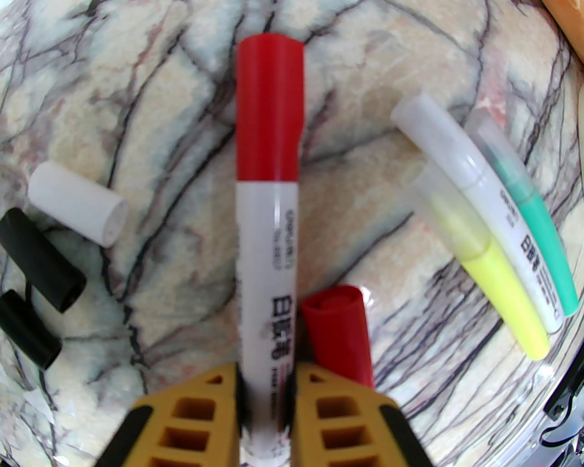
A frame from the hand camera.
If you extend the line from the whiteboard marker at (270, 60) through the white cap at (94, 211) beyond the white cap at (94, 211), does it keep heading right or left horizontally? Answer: left
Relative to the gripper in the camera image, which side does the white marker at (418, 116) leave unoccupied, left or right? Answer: left
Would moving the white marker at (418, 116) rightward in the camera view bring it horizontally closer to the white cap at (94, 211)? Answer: no
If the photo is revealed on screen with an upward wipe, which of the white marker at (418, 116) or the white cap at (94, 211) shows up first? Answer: the white cap
